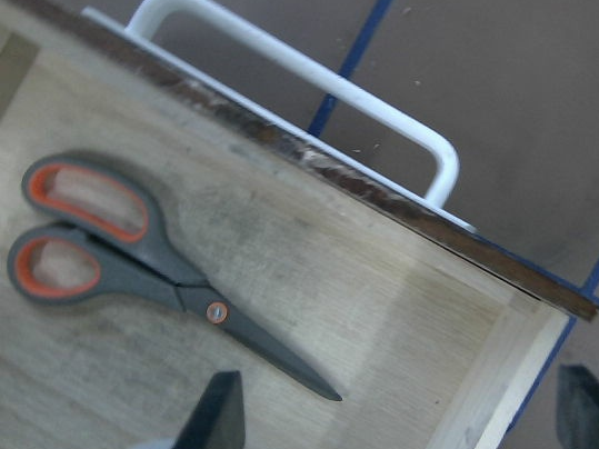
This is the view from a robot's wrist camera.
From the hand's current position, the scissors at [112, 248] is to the left.
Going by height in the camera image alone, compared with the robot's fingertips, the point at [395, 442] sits lower.
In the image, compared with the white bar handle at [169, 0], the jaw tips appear lower.
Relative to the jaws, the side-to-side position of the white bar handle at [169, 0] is 10 cm left.
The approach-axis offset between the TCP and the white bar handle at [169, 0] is 9 cm.
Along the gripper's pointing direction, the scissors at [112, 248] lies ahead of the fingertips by 11 cm.
